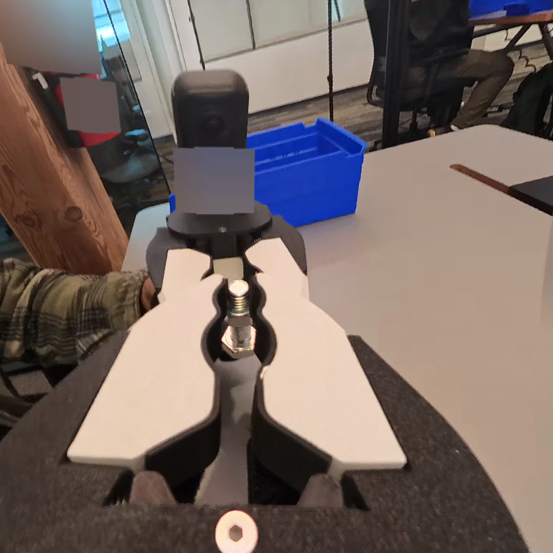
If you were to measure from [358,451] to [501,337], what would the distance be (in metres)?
0.317

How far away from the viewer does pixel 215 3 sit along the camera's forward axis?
4.228 metres

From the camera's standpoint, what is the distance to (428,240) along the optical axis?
1.525ft

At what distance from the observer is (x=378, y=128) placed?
11.508 feet

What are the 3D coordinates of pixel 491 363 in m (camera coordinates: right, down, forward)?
(0.179, 0.076, 0.302)

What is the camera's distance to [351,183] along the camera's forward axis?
1.696 ft

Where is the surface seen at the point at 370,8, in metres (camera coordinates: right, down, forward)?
(0.540, -1.595, 2.244)

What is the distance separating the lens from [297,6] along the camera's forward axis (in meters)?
4.465

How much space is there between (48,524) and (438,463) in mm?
69

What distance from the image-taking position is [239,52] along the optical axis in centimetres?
454.3

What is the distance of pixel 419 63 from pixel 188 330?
2536mm

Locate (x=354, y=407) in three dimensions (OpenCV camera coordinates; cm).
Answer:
(1.7, 2.9, 7.4)

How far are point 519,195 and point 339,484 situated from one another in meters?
0.595

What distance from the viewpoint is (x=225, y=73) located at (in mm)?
199

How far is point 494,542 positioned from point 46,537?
0.224 feet

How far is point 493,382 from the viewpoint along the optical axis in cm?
28.6

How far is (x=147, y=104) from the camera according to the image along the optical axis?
423.4 cm

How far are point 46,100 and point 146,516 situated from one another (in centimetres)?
77.9
